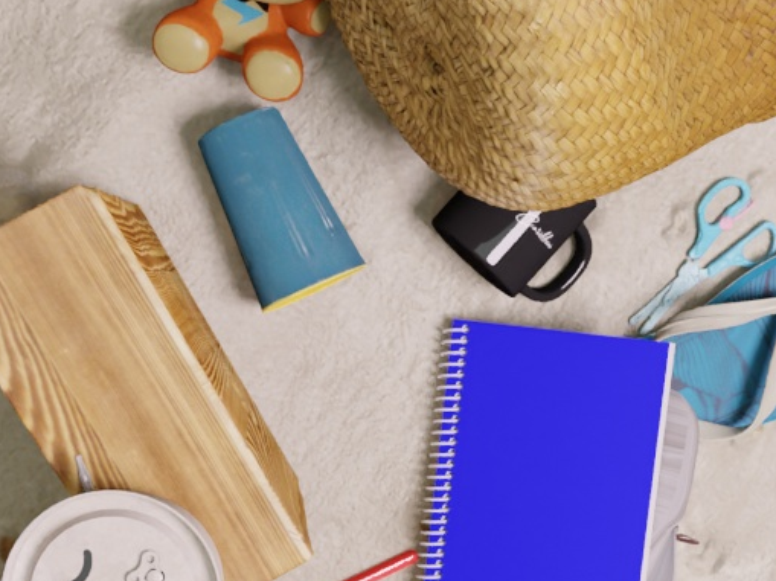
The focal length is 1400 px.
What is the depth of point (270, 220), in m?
0.904
